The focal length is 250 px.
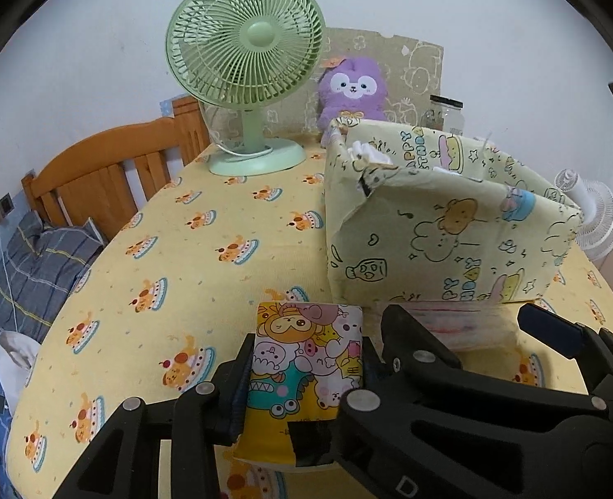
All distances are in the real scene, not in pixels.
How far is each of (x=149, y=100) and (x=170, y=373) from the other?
66.3cm

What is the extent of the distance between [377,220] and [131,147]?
2.321 feet

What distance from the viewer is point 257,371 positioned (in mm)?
88

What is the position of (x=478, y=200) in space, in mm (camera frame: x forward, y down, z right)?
(104, -27, 85)

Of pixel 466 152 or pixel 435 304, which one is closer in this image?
pixel 435 304

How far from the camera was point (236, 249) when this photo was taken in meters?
0.22

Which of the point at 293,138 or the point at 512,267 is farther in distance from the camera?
the point at 293,138

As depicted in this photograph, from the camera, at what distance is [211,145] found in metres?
0.55

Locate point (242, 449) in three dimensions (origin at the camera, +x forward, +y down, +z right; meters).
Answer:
(0.068, 0.071, -0.023)

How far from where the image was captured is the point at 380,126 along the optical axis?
22.0cm

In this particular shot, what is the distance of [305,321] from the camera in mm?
108

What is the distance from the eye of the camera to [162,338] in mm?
147

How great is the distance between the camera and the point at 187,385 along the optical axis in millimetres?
122

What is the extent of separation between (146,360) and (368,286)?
153mm

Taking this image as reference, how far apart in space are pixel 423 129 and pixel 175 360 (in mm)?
292

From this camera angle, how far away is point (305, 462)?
6.7 centimetres

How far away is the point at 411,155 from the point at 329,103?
0.953ft

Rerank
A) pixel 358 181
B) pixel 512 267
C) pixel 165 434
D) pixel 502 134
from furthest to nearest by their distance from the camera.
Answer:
1. pixel 502 134
2. pixel 512 267
3. pixel 358 181
4. pixel 165 434

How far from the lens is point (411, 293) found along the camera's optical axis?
0.15 m

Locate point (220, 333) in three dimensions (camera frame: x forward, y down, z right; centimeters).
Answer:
(15.3, 5.4, -5.7)

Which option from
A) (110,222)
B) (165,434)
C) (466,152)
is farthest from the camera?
(110,222)

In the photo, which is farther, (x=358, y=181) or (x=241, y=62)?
(x=241, y=62)

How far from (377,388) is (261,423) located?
46 millimetres
